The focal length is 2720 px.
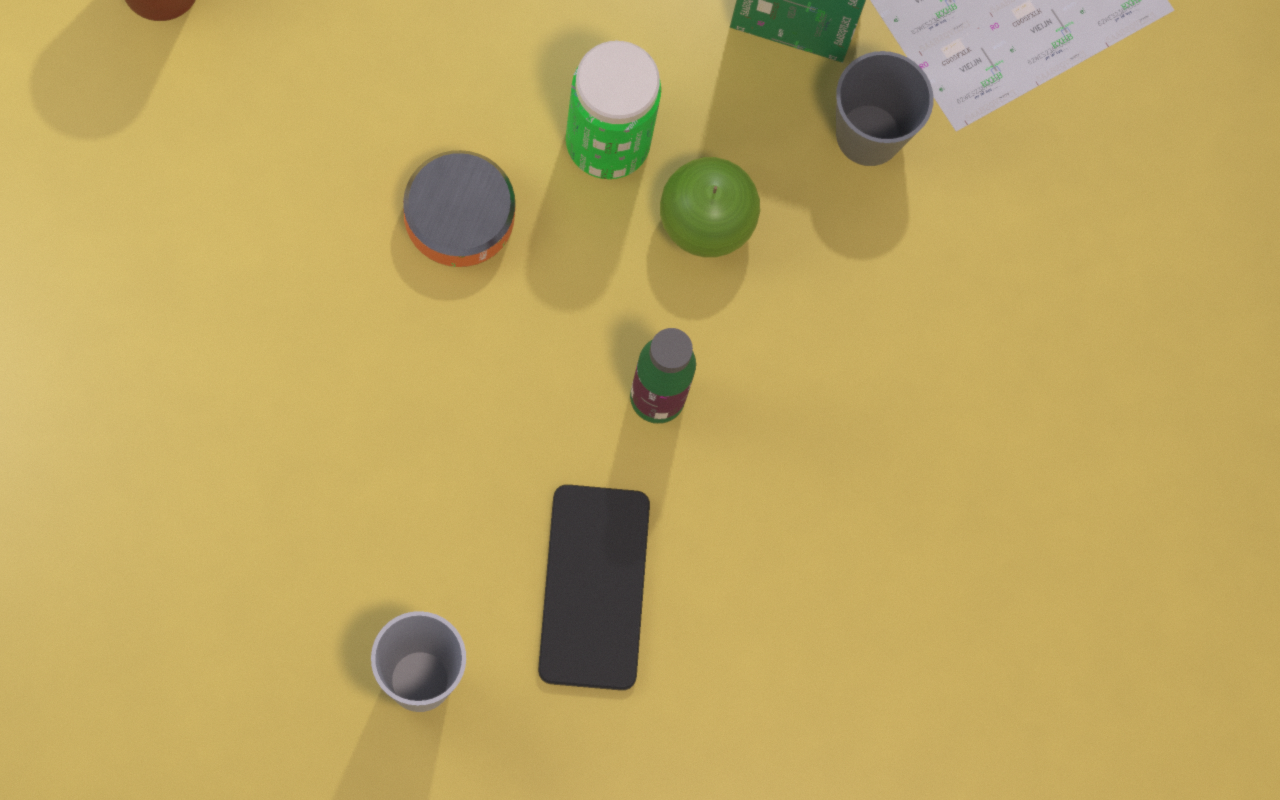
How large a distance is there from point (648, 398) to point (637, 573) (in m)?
0.13

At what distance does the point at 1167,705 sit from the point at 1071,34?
21.23 inches

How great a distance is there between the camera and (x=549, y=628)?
2005 mm

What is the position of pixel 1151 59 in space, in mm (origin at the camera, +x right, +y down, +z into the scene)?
(407, -271, 2166)

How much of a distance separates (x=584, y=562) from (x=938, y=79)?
19.02 inches

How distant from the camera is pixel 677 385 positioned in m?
1.97

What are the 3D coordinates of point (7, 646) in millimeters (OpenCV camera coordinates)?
(-461, 180, 1982)

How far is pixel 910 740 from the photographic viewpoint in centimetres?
201.0

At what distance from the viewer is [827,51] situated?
7.003 ft

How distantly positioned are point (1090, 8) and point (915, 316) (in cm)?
29.9

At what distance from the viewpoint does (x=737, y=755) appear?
6.556 ft

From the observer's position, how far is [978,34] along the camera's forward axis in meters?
2.16

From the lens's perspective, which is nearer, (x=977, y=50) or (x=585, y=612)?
(x=585, y=612)

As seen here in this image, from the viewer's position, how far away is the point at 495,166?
2.07 meters

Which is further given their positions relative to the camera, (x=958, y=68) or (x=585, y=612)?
(x=958, y=68)

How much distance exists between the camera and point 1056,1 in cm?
217.3
